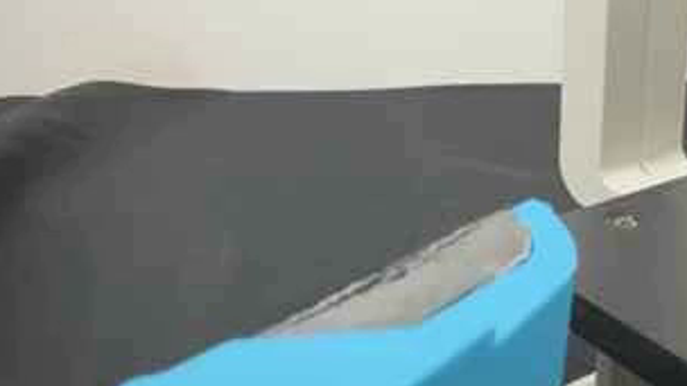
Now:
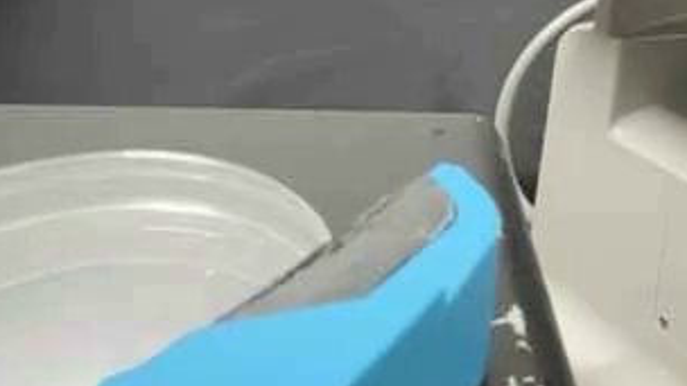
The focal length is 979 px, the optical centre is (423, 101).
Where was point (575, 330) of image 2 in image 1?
out of view
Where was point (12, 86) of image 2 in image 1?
out of view
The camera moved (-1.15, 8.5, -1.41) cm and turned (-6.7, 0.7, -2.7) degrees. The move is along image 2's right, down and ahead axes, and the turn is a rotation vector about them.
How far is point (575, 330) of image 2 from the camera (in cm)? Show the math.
In image 1: out of view, so can't triangulate
Depth ≈ 37.2 cm
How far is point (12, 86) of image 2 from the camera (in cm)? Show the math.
In image 1: out of view, so can't triangulate
Depth ≈ 64.7 cm
